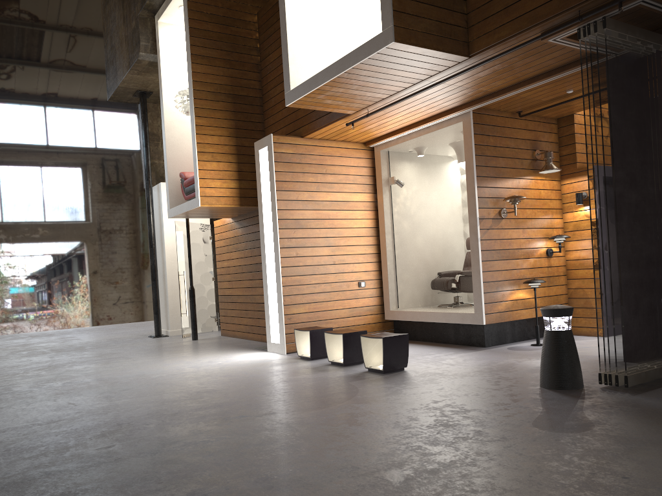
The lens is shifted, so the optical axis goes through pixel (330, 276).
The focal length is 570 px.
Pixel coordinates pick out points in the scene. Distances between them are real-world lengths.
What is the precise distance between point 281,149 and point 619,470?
6.23 m

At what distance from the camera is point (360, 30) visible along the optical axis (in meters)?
7.10

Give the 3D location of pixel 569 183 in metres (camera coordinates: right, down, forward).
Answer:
(3.34, -1.30, 8.01)

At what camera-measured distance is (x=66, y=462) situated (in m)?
3.60

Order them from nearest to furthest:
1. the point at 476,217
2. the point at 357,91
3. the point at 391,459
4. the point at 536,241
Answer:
the point at 391,459
the point at 357,91
the point at 476,217
the point at 536,241

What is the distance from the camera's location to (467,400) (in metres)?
4.58

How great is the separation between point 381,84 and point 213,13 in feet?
13.5

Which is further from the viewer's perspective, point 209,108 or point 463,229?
point 463,229

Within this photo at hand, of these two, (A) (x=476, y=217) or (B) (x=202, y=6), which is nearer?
(A) (x=476, y=217)

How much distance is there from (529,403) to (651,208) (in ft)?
6.64

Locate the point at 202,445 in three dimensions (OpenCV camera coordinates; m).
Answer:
(-0.85, 1.12, 3.80)

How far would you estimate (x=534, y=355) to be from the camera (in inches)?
259

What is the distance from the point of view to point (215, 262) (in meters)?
13.3

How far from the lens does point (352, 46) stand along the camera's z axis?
7.02m

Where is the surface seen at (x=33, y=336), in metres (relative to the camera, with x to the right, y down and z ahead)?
(-7.42, 1.49, 14.31)

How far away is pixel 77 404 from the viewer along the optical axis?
541 cm

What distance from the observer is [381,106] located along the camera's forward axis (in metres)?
6.90

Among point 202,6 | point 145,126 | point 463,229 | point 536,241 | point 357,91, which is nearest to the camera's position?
point 357,91

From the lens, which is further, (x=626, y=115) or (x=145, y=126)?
(x=145, y=126)

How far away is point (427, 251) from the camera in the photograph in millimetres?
9191

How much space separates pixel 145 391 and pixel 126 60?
7395 mm

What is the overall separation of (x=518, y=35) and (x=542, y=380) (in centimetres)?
301

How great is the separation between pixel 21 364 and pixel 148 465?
6.41 m
